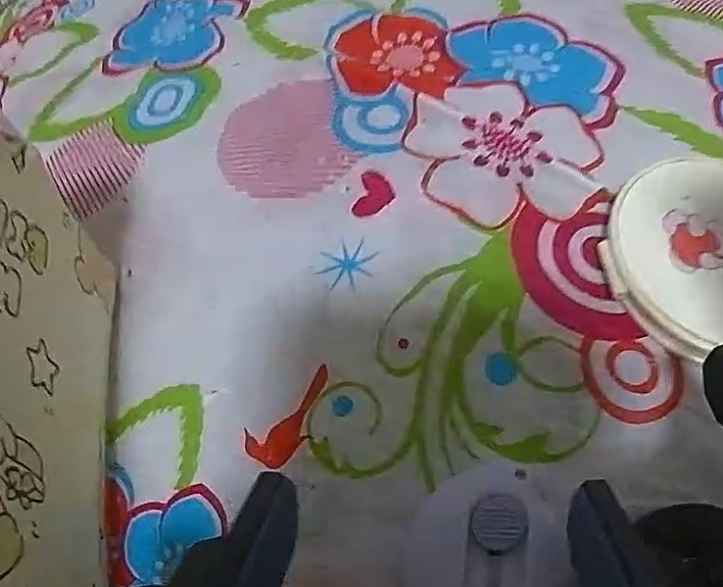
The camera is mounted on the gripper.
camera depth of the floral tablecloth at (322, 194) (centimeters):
19
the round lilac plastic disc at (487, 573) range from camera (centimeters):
12
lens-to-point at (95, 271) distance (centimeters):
17
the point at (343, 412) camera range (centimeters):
15
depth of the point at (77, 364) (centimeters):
15
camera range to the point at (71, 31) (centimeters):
30
